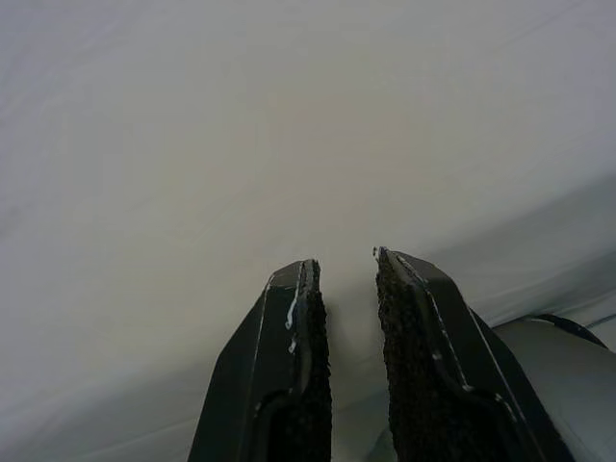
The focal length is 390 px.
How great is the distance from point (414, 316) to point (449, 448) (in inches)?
0.86

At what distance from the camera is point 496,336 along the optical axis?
0.217 feet

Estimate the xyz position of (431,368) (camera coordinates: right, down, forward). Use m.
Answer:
(0.020, 0.022, 0.064)

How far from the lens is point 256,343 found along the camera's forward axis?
2.67 inches

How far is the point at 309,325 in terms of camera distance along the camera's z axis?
7.2cm

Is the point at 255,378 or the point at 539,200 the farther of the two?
the point at 539,200

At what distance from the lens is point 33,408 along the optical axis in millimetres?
159

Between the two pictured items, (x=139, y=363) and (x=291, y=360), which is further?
(x=139, y=363)

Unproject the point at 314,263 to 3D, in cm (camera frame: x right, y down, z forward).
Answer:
(0.1, 0.8, 9.9)

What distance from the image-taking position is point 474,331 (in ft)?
0.216

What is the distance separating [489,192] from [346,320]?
75 mm

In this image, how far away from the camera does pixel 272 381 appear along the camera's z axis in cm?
6.1

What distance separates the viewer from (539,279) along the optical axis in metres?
0.158

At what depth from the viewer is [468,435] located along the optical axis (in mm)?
58

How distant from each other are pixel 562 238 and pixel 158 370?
0.165 meters

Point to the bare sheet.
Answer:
(288, 126)
